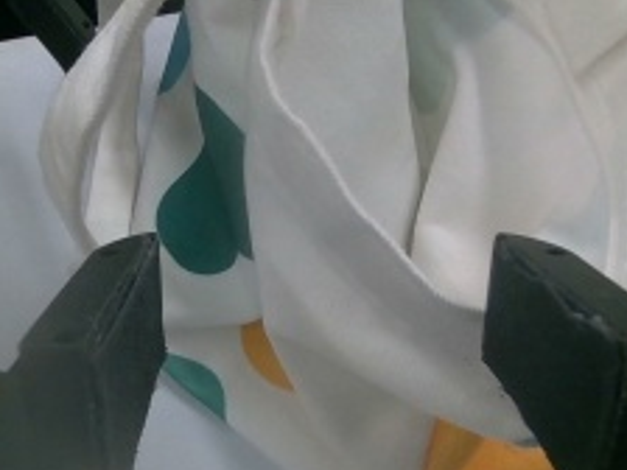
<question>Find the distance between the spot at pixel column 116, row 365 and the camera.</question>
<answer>It's about 75 millimeters away.</answer>
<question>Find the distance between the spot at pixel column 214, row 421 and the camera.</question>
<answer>It's about 272 millimeters away.</answer>
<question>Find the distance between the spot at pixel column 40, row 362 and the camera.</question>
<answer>It's about 68 millimeters away.</answer>
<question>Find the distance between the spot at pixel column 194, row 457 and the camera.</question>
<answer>It's about 261 millimeters away.</answer>
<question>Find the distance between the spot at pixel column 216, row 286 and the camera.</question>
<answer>It's about 268 millimeters away.</answer>
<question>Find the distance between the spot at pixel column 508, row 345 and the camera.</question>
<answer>It's about 96 millimeters away.</answer>
